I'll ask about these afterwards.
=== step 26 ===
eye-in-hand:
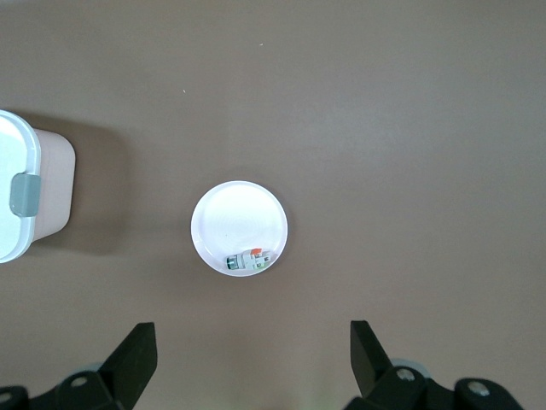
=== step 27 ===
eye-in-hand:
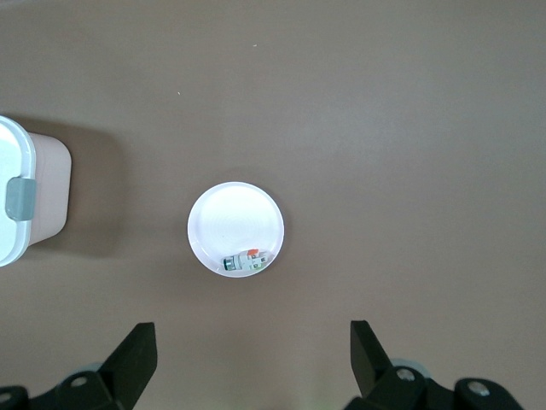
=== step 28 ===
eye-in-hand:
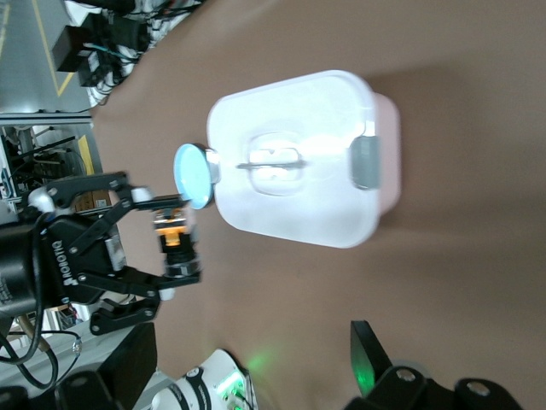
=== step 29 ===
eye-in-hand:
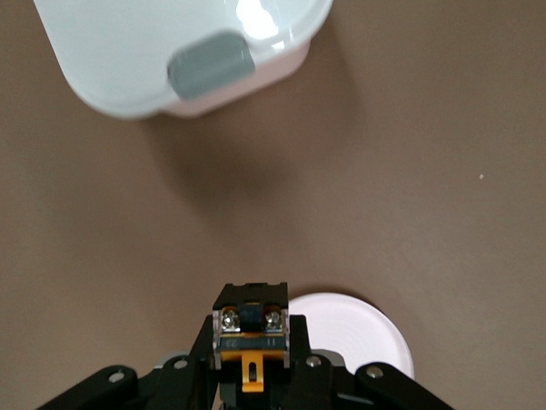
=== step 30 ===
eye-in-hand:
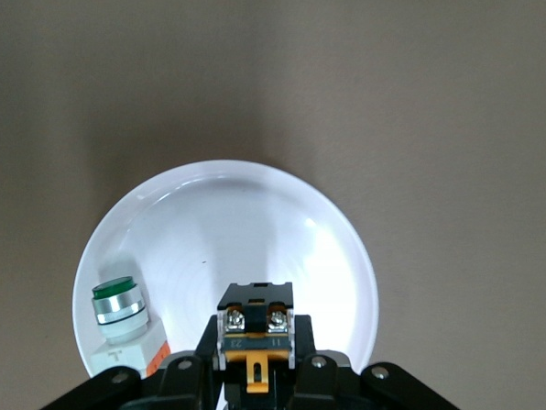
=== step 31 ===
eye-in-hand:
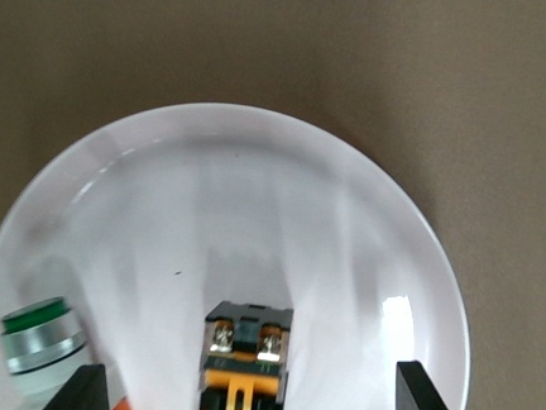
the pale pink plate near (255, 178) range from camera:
0.182 m.
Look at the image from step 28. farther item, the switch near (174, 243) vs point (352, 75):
Point (352, 75).
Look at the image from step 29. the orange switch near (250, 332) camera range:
0.125 m.
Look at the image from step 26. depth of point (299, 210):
0.639 m.
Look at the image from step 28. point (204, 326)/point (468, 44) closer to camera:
Point (468, 44).
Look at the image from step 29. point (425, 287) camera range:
0.401 m.
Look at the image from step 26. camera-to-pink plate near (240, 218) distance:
0.637 m.
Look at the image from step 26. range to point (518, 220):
0.627 m.
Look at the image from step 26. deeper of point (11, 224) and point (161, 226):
Point (161, 226).
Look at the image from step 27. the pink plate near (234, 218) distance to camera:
0.637 m.
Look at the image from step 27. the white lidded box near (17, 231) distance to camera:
0.501 m.
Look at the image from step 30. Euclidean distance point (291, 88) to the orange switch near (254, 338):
0.153 m.
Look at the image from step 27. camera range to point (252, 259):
0.626 m.
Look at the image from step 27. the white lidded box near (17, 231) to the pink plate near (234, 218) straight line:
0.346 m.
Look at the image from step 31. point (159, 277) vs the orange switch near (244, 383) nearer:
The orange switch near (244, 383).
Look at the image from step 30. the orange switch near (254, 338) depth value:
0.130 m.
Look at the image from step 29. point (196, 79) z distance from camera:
0.264 m.
